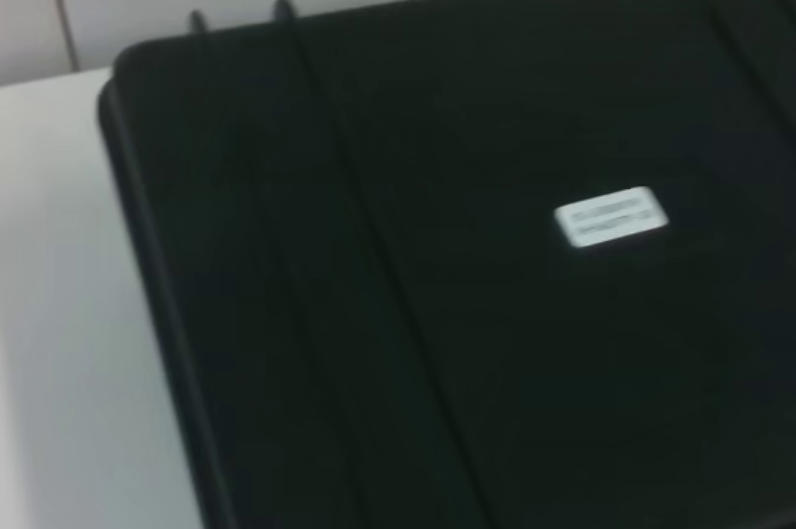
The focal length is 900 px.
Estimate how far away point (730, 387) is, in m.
0.238
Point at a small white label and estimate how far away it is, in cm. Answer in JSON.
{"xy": [607, 217], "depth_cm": 26.1}
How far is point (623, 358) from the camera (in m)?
0.240
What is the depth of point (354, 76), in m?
0.284
